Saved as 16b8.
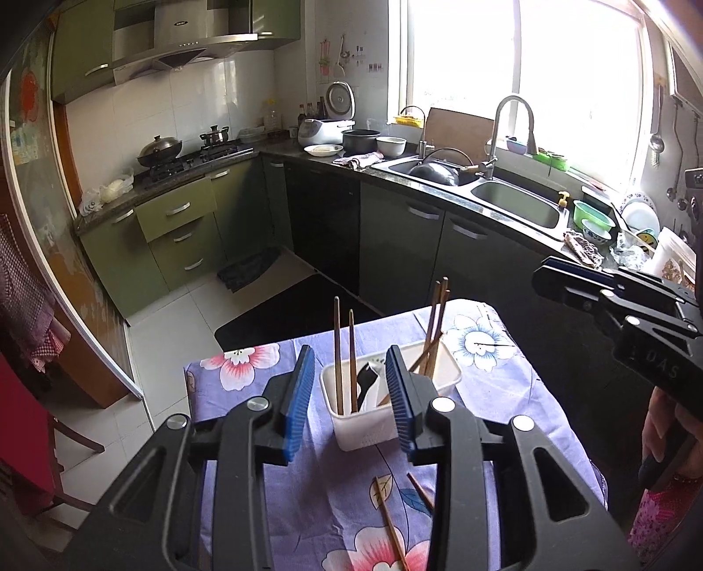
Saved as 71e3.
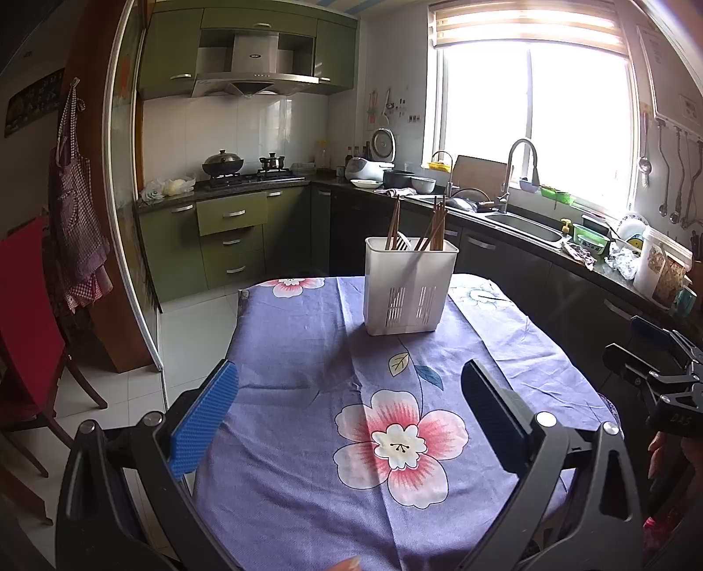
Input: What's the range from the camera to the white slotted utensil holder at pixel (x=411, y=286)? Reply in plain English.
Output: Measured from the camera, the white slotted utensil holder at pixel (x=411, y=286) is 16.7 in away.
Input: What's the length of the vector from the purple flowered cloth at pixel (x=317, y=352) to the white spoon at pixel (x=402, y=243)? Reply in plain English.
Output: Taking depth into account, the purple flowered cloth at pixel (x=317, y=352) and the white spoon at pixel (x=402, y=243) are 9.0 in apart.
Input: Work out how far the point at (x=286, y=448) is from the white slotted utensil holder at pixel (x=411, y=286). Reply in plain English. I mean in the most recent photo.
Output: Measured in 3D, the distance from the point at (x=286, y=448) to the white slotted utensil holder at pixel (x=411, y=286) is 11.8 in.
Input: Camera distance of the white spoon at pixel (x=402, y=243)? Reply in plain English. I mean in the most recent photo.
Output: The depth of the white spoon at pixel (x=402, y=243) is 17.4 in.
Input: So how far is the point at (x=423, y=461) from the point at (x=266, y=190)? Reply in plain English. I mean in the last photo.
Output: The estimated distance from the point at (x=266, y=190) to the point at (x=423, y=461) is 73.4 in.
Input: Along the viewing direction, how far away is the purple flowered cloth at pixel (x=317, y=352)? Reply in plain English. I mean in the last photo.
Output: The purple flowered cloth at pixel (x=317, y=352) has a depth from the camera of 16.7 in.
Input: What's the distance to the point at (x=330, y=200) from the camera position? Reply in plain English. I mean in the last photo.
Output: The point at (x=330, y=200) lies at roughly 70.1 in from the camera.
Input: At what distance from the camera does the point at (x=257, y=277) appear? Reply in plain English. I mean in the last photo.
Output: The z-distance from the camera to the point at (x=257, y=277) is 80.2 in.
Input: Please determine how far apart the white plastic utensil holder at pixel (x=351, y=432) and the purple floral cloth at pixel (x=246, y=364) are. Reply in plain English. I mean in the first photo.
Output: The 3D distance between the white plastic utensil holder at pixel (x=351, y=432) and the purple floral cloth at pixel (x=246, y=364) comes to 10.4 in.
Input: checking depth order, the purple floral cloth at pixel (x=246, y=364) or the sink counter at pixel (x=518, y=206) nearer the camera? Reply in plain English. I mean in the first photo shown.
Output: Of the purple floral cloth at pixel (x=246, y=364) and the sink counter at pixel (x=518, y=206), the shallower in depth is the purple floral cloth.
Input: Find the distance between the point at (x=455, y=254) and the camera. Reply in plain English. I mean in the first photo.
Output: In camera coordinates, the point at (x=455, y=254) has a depth of 35.9 in.
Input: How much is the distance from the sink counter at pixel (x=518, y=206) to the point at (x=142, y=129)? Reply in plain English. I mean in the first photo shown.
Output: In the real scene, the sink counter at pixel (x=518, y=206) and the point at (x=142, y=129) are separated by 93.1 in, point to point.
